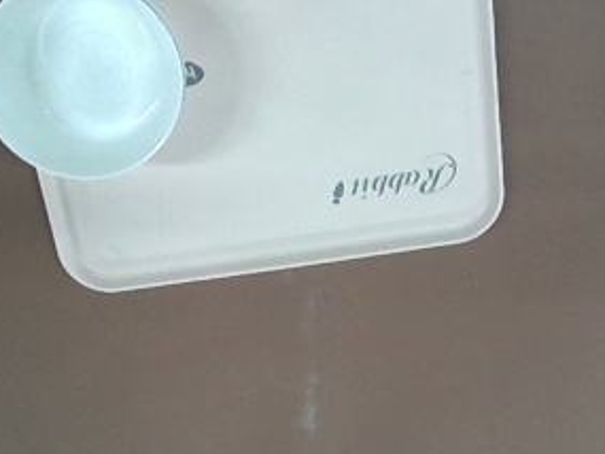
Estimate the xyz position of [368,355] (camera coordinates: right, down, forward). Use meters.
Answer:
(0.049, 0.094, 0.613)

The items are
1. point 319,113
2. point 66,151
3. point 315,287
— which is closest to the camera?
point 66,151

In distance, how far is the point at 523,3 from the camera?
52.2 centimetres

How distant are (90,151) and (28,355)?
0.578 feet

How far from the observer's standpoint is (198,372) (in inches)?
24.06

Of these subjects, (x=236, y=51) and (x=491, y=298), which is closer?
(x=236, y=51)

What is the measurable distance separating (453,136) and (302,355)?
0.194 m

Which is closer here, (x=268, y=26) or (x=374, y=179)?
(x=268, y=26)

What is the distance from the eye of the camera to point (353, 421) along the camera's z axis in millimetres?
633

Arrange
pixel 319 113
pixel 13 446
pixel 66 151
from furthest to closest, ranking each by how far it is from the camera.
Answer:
pixel 13 446 → pixel 319 113 → pixel 66 151

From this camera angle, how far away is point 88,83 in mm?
511

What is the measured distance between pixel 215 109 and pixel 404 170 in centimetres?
13.4

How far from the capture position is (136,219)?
56.4 cm

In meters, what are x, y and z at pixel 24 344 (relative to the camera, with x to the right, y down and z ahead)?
(-0.199, 0.084, 0.596)

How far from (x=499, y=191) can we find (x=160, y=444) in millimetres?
315

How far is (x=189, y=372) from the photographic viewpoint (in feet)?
2.004

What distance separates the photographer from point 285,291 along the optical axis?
59.0cm

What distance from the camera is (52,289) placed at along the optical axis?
58.1 centimetres

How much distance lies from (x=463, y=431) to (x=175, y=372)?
226 mm

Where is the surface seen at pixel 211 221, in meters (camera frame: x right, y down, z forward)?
(-0.062, -0.004, 0.567)

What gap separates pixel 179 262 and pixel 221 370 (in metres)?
0.092

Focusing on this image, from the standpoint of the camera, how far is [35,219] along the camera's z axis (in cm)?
56.2

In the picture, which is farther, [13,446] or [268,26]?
[13,446]
